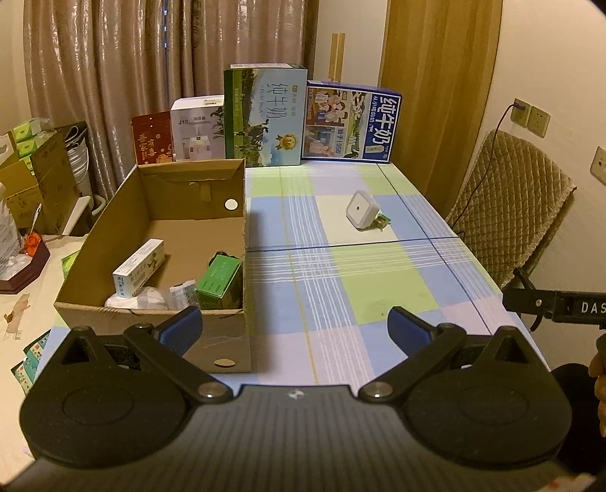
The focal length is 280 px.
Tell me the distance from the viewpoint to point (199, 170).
49.1 cm
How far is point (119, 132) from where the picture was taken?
138.5 cm
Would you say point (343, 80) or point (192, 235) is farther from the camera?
Point (343, 80)
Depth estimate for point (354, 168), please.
79.2 cm
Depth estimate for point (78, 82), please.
108.1 cm
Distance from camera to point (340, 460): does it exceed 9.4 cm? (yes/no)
No
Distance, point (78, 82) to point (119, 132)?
44.9 cm
